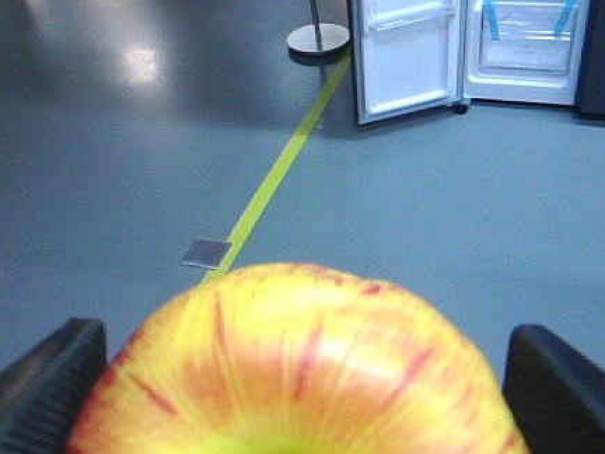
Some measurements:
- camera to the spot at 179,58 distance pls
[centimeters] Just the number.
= 298.2
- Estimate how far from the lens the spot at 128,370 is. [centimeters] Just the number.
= 9.9
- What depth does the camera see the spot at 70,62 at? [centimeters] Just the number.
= 306.4
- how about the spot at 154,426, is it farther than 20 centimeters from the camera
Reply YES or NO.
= NO
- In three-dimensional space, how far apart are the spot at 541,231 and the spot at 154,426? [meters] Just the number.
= 1.899
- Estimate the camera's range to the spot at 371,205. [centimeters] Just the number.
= 204.9
